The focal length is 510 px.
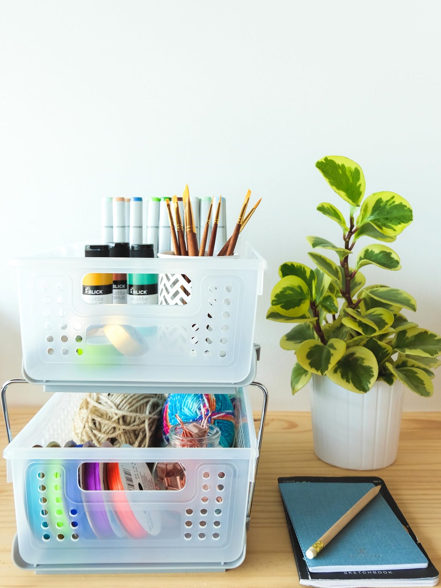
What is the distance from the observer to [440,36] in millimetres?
891

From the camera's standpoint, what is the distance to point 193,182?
917 millimetres

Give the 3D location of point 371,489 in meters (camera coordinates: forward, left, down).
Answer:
(0.69, -0.20, 0.26)

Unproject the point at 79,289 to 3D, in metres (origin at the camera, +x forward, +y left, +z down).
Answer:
(0.55, 0.15, -0.01)

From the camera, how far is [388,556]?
560mm

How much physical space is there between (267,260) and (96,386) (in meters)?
0.49

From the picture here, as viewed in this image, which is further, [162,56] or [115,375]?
[162,56]

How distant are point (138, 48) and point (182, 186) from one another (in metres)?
0.25

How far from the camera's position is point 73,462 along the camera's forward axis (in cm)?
54

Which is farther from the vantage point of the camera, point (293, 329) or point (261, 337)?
point (261, 337)

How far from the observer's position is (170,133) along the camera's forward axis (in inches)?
35.6

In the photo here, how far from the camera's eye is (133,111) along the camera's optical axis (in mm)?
896

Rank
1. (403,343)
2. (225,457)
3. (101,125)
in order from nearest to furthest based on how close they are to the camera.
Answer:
1. (225,457)
2. (403,343)
3. (101,125)

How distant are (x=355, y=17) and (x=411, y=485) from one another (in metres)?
0.77

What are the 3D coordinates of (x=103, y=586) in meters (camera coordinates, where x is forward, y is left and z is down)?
(0.52, 0.12, 0.30)

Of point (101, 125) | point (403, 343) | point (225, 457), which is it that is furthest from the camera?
point (101, 125)

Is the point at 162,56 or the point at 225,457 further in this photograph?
the point at 162,56

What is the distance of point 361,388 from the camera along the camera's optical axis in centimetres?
69

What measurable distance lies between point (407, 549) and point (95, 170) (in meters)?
0.75

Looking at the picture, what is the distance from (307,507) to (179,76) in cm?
72

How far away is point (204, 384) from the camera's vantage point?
560 millimetres

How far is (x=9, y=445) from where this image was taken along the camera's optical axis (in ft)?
1.77

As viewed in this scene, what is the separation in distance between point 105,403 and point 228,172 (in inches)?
18.4
